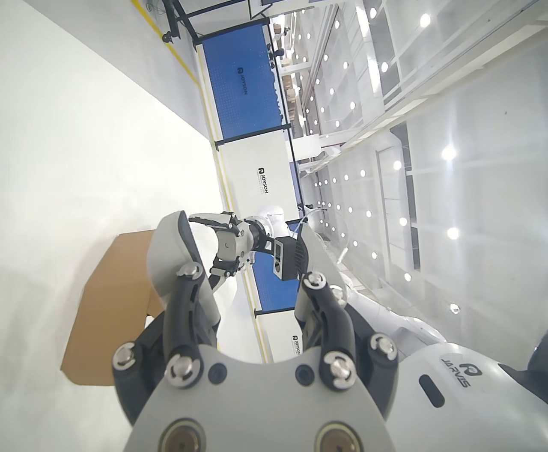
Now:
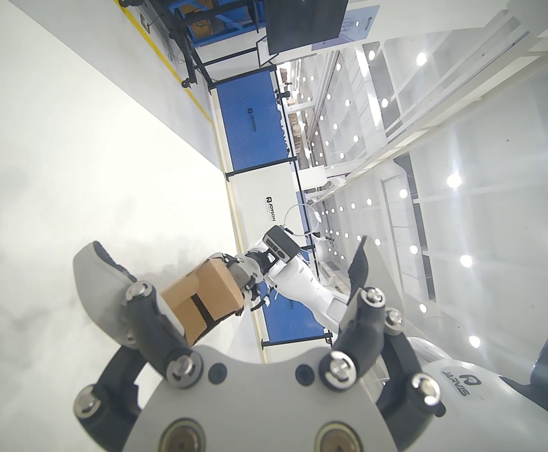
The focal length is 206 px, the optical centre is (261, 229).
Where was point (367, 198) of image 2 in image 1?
[360, 169]
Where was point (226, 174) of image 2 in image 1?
[215, 143]
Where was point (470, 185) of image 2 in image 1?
[463, 158]
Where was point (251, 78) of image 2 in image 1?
[241, 32]
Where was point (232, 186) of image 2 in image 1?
[222, 156]
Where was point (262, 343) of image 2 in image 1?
[255, 312]
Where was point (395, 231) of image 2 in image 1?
[386, 203]
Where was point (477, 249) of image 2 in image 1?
[464, 222]
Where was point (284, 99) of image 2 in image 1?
[278, 59]
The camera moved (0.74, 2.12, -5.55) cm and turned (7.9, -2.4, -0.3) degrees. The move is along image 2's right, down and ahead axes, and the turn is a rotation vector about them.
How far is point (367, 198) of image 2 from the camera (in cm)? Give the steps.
Same point in image 1: (360, 169)
Lens distortion: small
Without the rotation = (360, 169) rotated by (-7.9, 2.4, 0.3) degrees = (368, 198)
Disparity in x = 368 − 367 = 1 px, too small to triangulate
Depth by eye ≈ 602.3 cm
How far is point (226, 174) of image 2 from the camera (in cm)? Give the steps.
Same point in image 1: (215, 143)
Lens distortion: small
Without the rotation = (215, 143) rotated by (-7.9, 2.4, 0.3) degrees = (226, 175)
Disparity in y = 175 − 174 = 1 px, too small to triangulate
Depth by eye ≈ 324.3 cm
